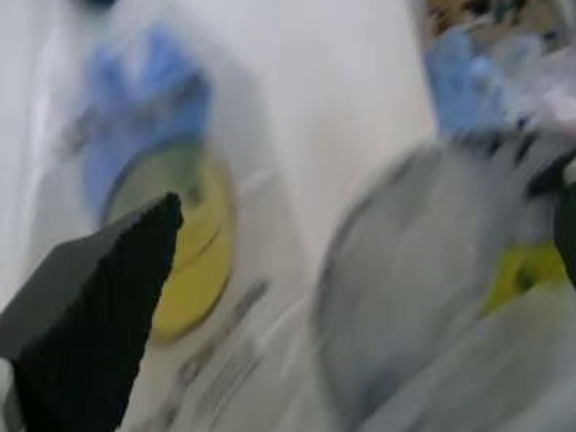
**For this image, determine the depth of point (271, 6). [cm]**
53.1 cm

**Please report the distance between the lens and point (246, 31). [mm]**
502 mm

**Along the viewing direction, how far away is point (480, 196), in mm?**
341 mm

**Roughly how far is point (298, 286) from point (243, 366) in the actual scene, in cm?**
9.9 cm

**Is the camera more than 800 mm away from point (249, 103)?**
no

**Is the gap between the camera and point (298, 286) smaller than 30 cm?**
no

